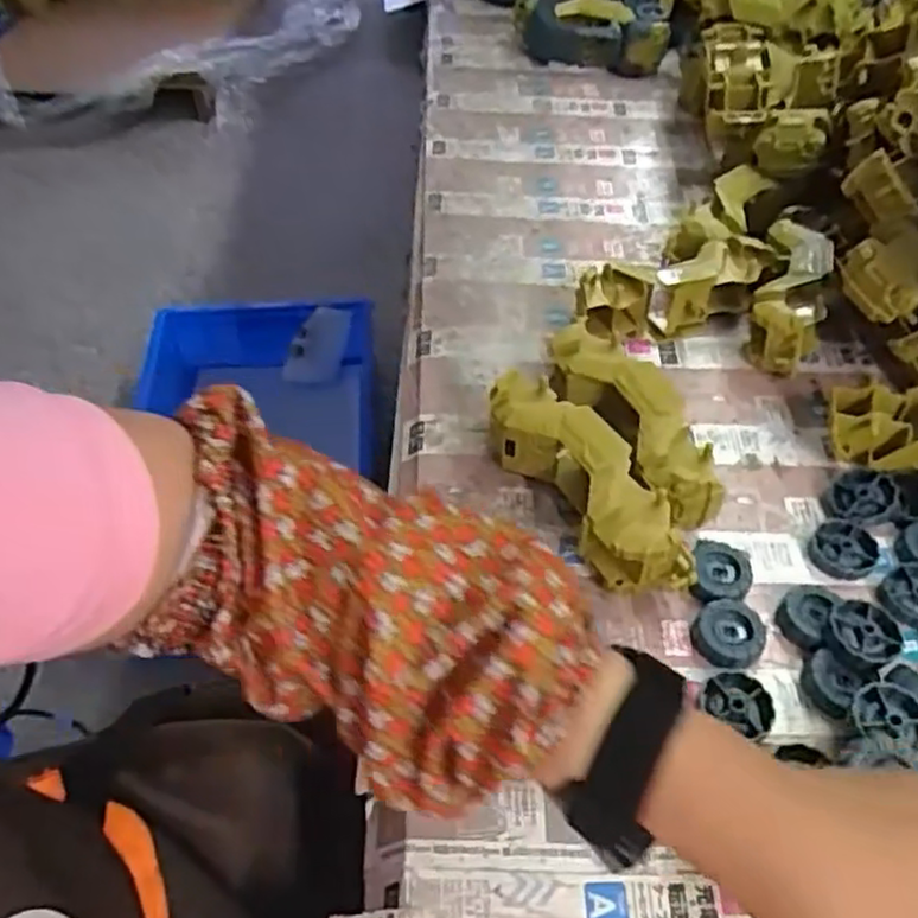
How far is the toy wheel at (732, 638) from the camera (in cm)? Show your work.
Opposite edges: (689, 634), (766, 634)
Actual size ≈ 4.3 cm
Size in the image = 766 - 689 = 77 px
Focal length ≈ 830 px
Depth = focal length · actual size / size in the image = 830 · 4.3 / 77 = 46.4 cm
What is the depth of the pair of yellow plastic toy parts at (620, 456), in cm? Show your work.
Opposite edges: (506, 372), (691, 583)
Actual size ≈ 18.0 cm
Size in the image = √((691 - 506)² + (583 - 372)²) = 281 px
Depth = focal length · actual size / size in the image = 830 · 18.0 / 281 = 53.2 cm
